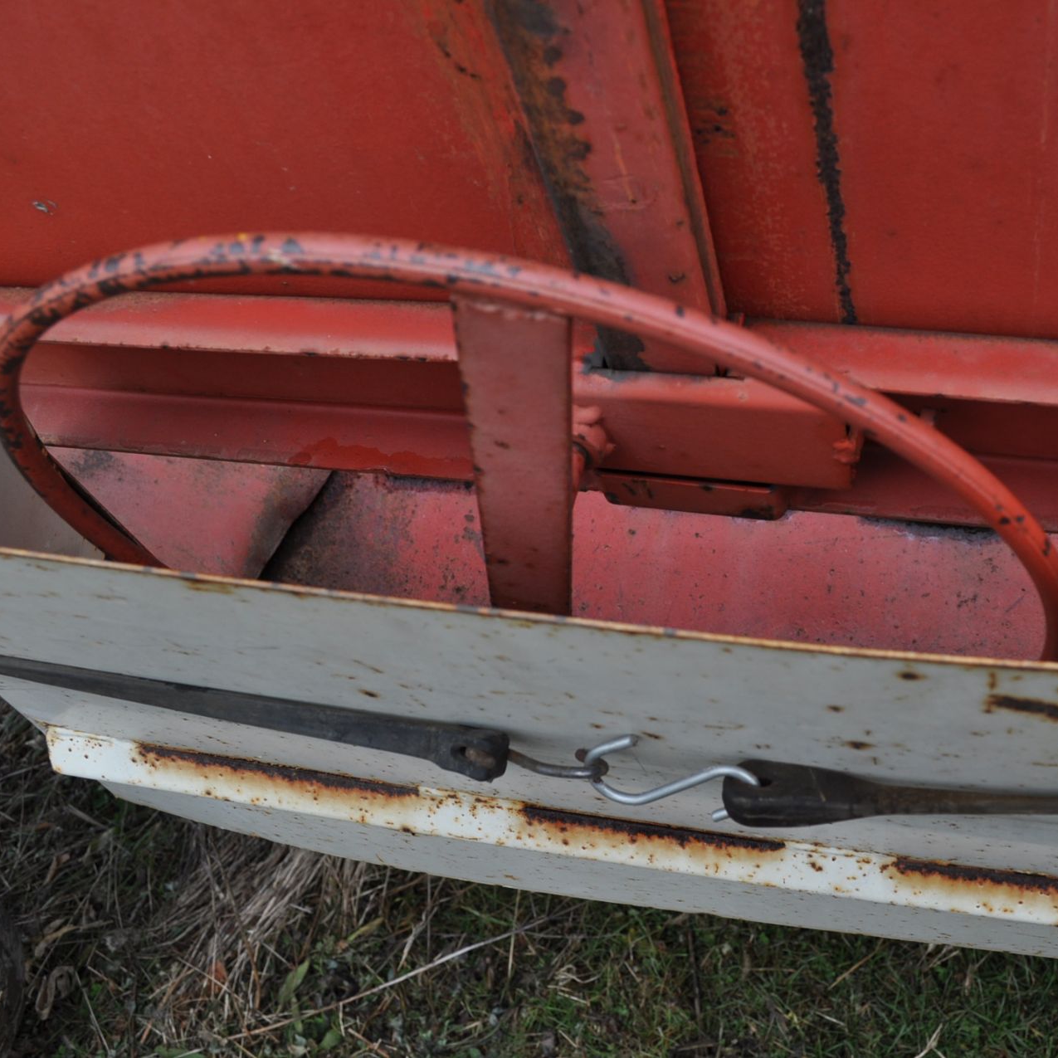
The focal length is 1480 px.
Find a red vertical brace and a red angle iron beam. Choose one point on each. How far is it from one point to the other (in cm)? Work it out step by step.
Red vertical brace: at (521, 448), depth: about 62.2 cm
Red angle iron beam: at (909, 365), depth: about 71.6 cm
Offset across the image: about 18.1 cm
Depth offset = 71.6 - 62.2 = 9.4 cm
Distance = sqrt(offset across the image^2 + depth offset^2) = sqrt(18.1^2 + 9.4^2) = 20.4 cm
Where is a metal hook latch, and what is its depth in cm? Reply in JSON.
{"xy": [661, 789], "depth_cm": 68.5}
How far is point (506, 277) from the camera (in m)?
0.54
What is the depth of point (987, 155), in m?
0.63
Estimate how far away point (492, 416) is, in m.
0.61
